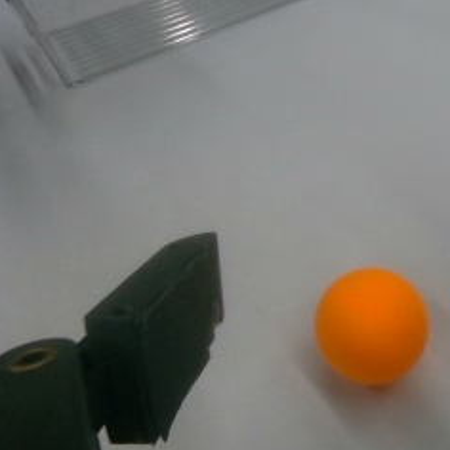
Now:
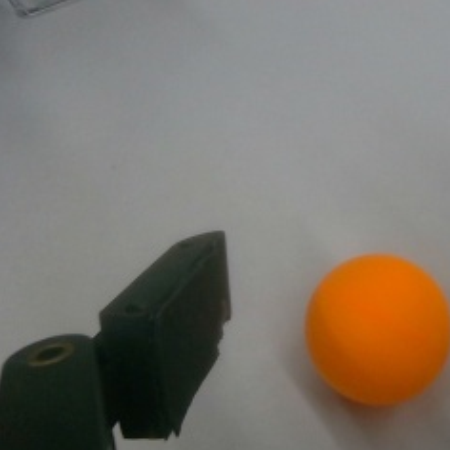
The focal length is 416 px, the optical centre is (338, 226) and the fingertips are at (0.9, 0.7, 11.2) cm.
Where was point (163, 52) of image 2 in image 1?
[187, 112]
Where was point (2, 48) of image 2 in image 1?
[52, 113]
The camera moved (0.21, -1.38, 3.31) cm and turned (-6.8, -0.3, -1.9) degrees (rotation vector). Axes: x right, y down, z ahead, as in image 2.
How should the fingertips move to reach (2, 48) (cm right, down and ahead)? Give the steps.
Match in image 1: (52, 113)
Lens distortion: small
Without the rotation = (52, 113) rotated by (6.8, 0.3, 1.9) degrees = (48, 49)
Parallax in x = 48 - 2 = 46 px
Pixels from centre = 48 - 338 = -290 px
Depth = (focal length * move right - pixels from centre * move ahead) / parallax = (416 * 0.21 - (-290) * 3.31) / 46 = (87.36 - (-959.9)) / 46 = 1047.26 / 46 = 22.8 cm
Right of the camera: about -18.6 cm
Down from the camera: about -9.9 cm
Offset = (right, down, depth) - fingertips = (-18.6, -9.9, 22.8) - (0.9, 0.7, 11.2) = (-19.5, -10.6, 11.6) cm
Would closing now pinch that exact spot? no
